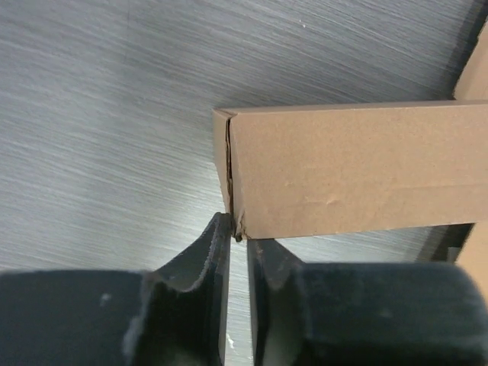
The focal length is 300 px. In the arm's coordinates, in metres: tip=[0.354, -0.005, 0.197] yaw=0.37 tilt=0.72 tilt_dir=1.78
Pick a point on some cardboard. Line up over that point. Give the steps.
Cardboard: pixel (319, 169)
Spot straight below the gripper: (238, 221)
Gap right in the image: about 0.039 m
Gap up in the image: about 0.026 m
Image right, in the arm's axes = (cos(yaw), sin(yaw)) = (cos(0.37), sin(0.37)) = (0.932, 0.362)
Image up, in the arm's axes = (-sin(yaw), cos(yaw)) = (-0.362, 0.932)
Move = gap right * image right + gap up * image up = 0.039 * (0.932, 0.362) + 0.026 * (-0.362, 0.932) = (0.027, 0.038) m
New position = tip + move = (0.354, -0.005) + (0.027, 0.038) = (0.381, 0.033) m
Length of the move = sqrt(0.027^2 + 0.038^2) = 0.047 m
Lined up before moving (within 0.02 m)? 0.047 >= 0.02, so no
